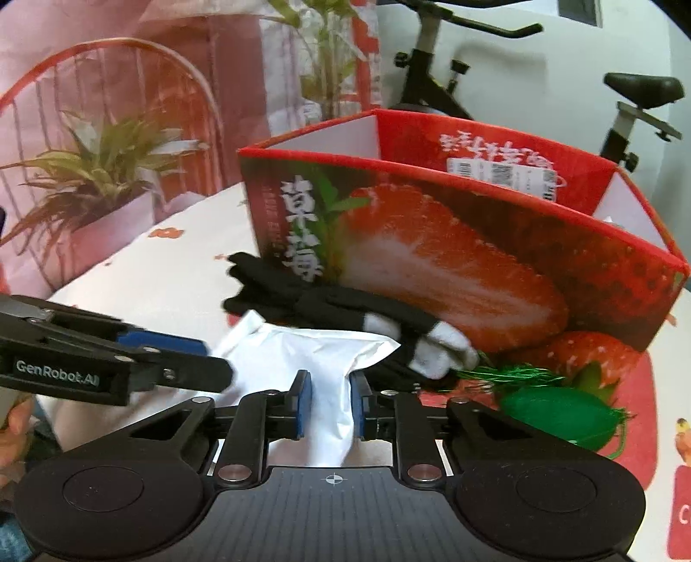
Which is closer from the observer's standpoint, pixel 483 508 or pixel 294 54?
pixel 483 508

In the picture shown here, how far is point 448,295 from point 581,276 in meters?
0.08

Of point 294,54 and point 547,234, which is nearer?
point 547,234

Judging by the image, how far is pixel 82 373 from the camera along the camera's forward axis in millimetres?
90

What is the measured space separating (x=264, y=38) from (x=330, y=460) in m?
0.62

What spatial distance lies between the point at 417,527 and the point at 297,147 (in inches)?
11.37

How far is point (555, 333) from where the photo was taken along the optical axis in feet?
0.49

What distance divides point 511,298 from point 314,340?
109 mm

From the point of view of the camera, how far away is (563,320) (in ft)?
0.47

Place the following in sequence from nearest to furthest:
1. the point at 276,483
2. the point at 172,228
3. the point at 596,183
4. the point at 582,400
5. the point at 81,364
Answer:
the point at 276,483 → the point at 81,364 → the point at 582,400 → the point at 596,183 → the point at 172,228

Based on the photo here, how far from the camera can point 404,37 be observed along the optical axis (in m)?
0.85

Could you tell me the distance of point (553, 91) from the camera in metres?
0.69

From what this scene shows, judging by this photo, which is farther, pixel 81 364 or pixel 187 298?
pixel 187 298

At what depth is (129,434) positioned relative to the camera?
0.06 meters

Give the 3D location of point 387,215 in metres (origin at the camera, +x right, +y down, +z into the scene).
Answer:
(0.031, -0.049, 0.177)

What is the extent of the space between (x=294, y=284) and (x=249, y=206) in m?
0.07

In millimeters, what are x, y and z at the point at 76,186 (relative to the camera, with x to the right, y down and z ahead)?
(-332, -149, 302)

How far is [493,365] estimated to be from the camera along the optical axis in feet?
0.62

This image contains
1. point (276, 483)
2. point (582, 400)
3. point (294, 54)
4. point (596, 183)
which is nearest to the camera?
point (276, 483)

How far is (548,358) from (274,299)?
0.652 ft

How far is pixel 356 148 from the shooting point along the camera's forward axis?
33.9 cm

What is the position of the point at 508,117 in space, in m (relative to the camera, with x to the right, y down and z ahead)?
(0.602, -0.624, 0.843)

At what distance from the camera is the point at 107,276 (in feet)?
1.11
